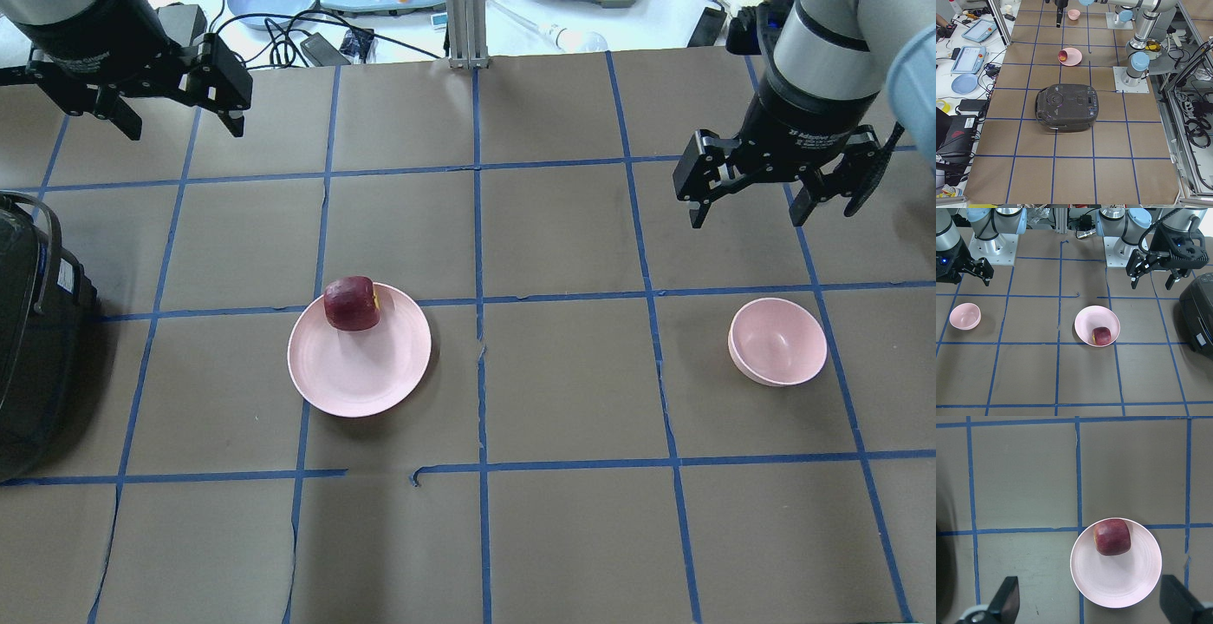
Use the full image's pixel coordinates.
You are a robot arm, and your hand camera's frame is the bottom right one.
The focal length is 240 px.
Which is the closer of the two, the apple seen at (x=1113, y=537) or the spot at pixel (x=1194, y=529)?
The apple seen at (x=1113, y=537).

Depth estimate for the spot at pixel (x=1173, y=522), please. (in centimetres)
52.9 centimetres.

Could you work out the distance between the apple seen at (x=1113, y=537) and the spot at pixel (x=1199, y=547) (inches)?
8.9 inches.

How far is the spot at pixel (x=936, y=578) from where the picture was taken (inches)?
21.1 inches.

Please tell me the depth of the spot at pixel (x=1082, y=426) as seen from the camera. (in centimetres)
51.9 centimetres.

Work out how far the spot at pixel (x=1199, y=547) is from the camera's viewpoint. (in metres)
0.532 metres.

